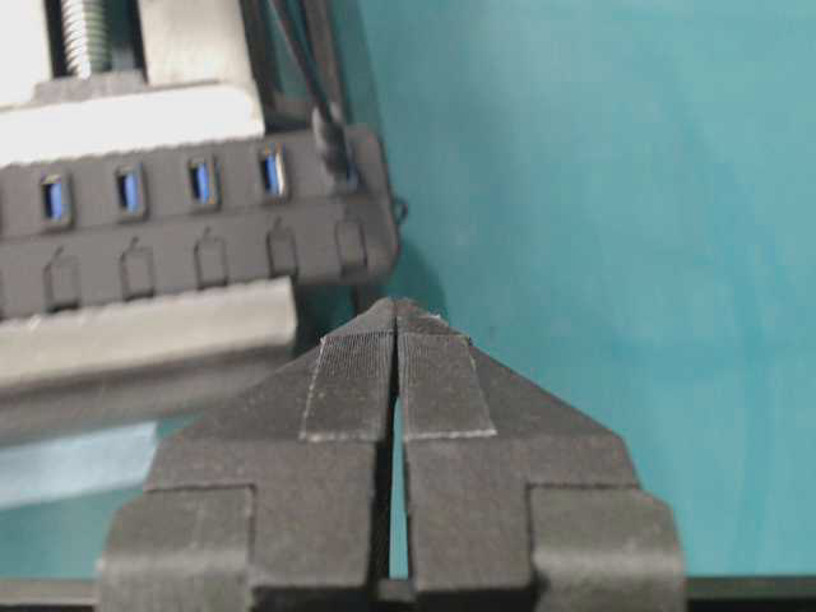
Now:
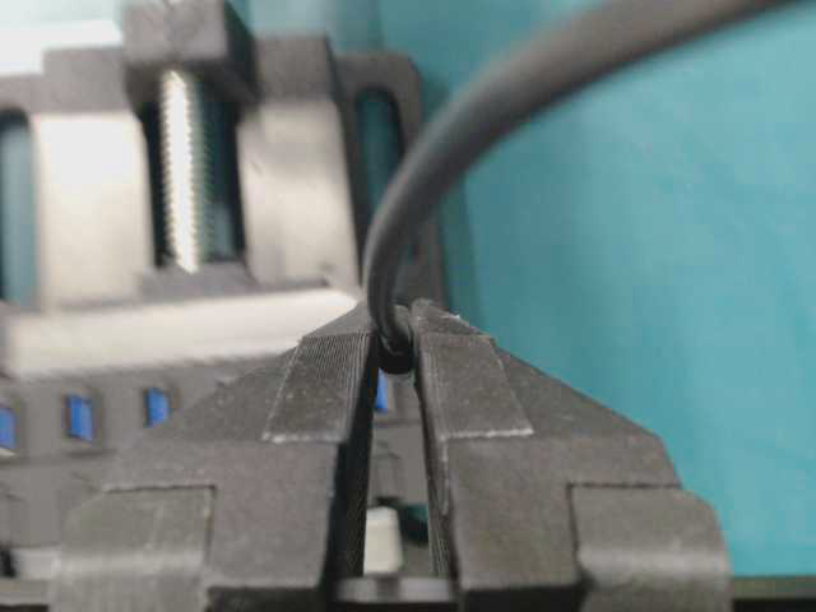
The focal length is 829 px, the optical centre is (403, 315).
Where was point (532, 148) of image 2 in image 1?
out of view
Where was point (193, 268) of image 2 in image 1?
[91, 76]
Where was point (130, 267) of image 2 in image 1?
[32, 90]
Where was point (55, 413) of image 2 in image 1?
out of view
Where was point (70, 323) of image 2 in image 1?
out of view
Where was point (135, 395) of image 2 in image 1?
[36, 190]
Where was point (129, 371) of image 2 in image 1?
[29, 168]
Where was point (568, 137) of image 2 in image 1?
out of view
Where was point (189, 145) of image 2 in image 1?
out of view
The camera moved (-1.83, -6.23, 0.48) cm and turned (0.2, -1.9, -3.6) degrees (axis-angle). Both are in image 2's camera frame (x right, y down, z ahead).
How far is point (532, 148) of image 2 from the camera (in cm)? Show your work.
Match in image 1: out of view, so can't triangulate
Estimated depth ≈ 31.7 cm
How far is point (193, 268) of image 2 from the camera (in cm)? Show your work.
Match in image 1: (91, 76)
Lens distortion: small
With the camera's turn undone = (91, 76) rotated by (-0.2, 1.9, 3.6) degrees = (138, 64)
Parallax in y = 64 - 268 = -204 px
Pixels from centre = 64 - 315 = -251 px
Depth = (focal length · move down - pixels from centre · move ahead) / parallax = (829 · (-6.23) - (-251) · 0.48) / (-204) = (-5164.67 - (-120.48)) / (-204) = -5044.19 / (-204) = 24.7 cm
